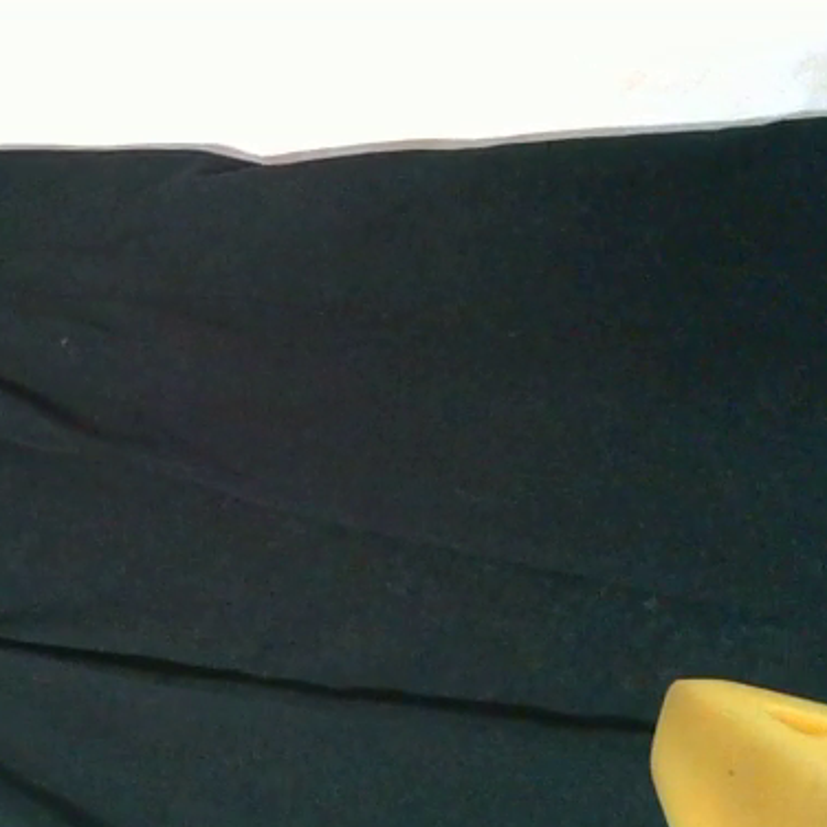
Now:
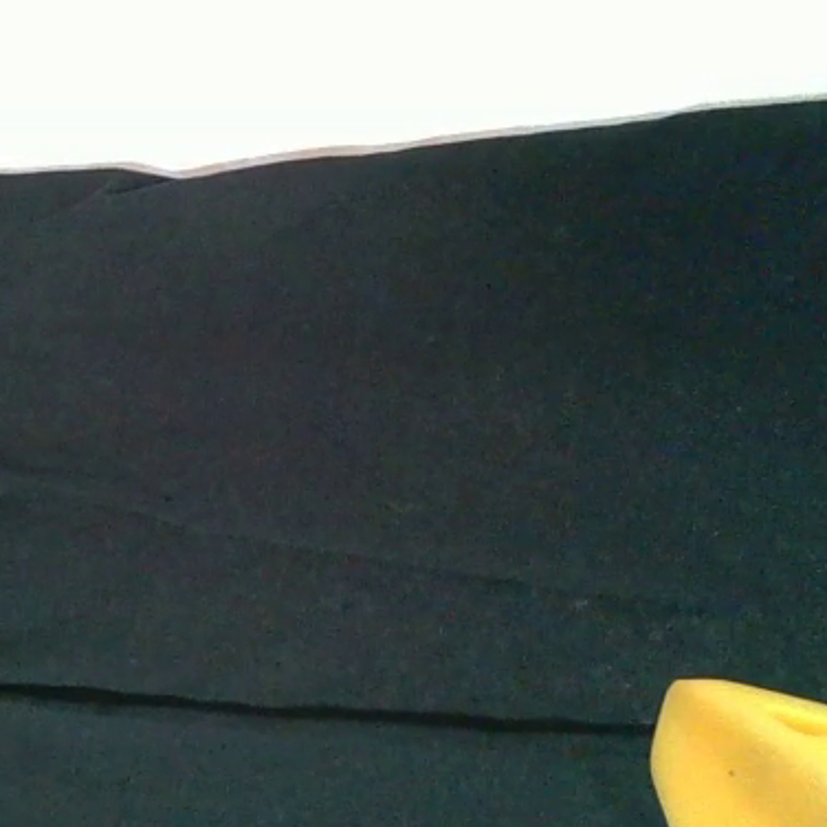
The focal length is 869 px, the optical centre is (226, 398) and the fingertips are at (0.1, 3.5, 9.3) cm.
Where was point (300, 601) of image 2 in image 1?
[366, 584]
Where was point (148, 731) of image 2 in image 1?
[206, 702]
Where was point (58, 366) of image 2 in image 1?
[138, 337]
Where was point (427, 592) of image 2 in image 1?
[494, 583]
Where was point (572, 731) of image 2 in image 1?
[630, 728]
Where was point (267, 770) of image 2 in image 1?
[321, 748]
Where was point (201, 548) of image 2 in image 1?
[269, 526]
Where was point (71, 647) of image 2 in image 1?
[135, 616]
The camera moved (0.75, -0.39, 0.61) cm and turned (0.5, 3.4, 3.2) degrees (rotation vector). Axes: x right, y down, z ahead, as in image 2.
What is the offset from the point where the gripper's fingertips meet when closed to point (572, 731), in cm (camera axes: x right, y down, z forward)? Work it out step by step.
In image 1: (630, 728)
Lens distortion: small
Without the rotation = (630, 728) rotated by (-0.5, -3.4, -3.2) degrees = (587, 707)
Shift in y = 707 - 731 = -24 px
Pixels from centre = 707 - 398 = 309 px
Depth = (focal length · move down - pixels from centre · move ahead) / shift = (869 · (-0.39) - 309 · 0.61) / (-24) = (-338.91 - 188.49) / (-24) = -527.4 / (-24) = 22.0 cm
Right of the camera ≈ 8.9 cm
Down from the camera ≈ 8.5 cm
Offset = (right, down, depth) - fingertips = (8.9, 8.5, 22.0) - (0.1, 3.5, 9.3) = (8.8, 5.0, 12.7) cm
If I closed now, would that point be between the fingertips? no
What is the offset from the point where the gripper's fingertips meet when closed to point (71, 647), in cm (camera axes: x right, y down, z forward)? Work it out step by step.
In image 1: (135, 616)
Lens distortion: small
Without the rotation = (135, 616) rotated by (-0.5, -3.4, -3.2) degrees = (95, 632)
Shift in x = 95 - 71 = 24 px
Pixels from centre = 95 - 226 = -131 px
Depth = (focal length · move right - pixels from centre · move ahead) / shift = (869 · 0.75 - (-131) · 0.61) / 24 = (651.75 - (-79.91)) / 24 = 731.66 / 24 = 30.5 cm
Right of the camera = (x - centre x) · depth / focal length = (71 - 226) · 30.5 / 869 = -5.4 cm
Down from the camera = (y - centre y) · depth / focal length = (647 - 398) · 30.5 / 869 = 8.7 cm
Offset = (right, down, depth) - fingertips = (-5.4, 8.7, 30.5) - (0.1, 3.5, 9.3) = (-5.5, 5.2, 21.2) cm
If I closed now, would that point be between the fingertips? no
